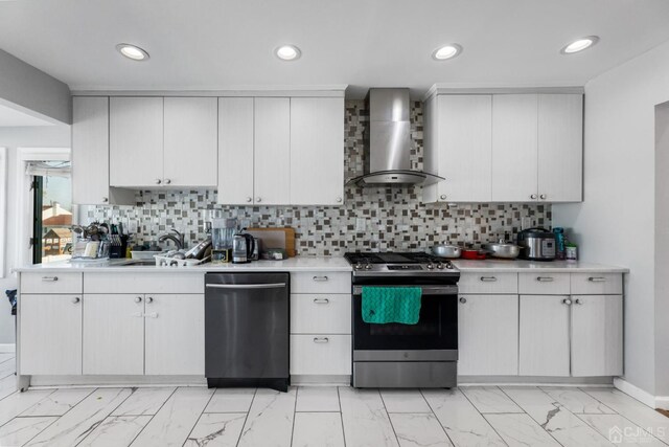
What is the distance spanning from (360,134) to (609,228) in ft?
6.90

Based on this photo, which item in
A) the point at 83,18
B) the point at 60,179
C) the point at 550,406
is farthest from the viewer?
the point at 60,179

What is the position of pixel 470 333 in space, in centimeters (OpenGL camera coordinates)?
(100, -80, -238)

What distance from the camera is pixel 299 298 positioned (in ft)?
7.80

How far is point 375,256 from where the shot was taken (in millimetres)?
2691

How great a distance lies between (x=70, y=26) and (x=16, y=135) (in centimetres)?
203

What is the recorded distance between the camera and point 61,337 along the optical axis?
2346 millimetres

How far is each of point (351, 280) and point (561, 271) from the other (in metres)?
1.50

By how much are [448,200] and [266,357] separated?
1861mm

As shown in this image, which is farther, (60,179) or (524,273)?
(60,179)

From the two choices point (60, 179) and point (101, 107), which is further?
point (60, 179)

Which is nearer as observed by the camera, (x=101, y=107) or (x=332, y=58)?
(x=332, y=58)

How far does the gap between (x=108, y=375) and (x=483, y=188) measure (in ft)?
10.6

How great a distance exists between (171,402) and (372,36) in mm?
2702

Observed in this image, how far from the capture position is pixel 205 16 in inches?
70.4

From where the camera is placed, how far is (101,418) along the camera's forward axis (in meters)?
2.02

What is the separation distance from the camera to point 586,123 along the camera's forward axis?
2650 millimetres

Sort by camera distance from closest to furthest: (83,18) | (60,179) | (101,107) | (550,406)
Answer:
(83,18), (550,406), (101,107), (60,179)

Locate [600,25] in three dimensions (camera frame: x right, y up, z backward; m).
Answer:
(1.54, 1.15, -1.89)

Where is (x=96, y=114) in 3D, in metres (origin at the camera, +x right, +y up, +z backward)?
(-1.96, 0.89, -2.68)

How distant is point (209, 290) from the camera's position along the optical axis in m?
2.31

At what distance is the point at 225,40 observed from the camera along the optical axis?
6.63 feet

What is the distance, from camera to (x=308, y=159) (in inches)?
106
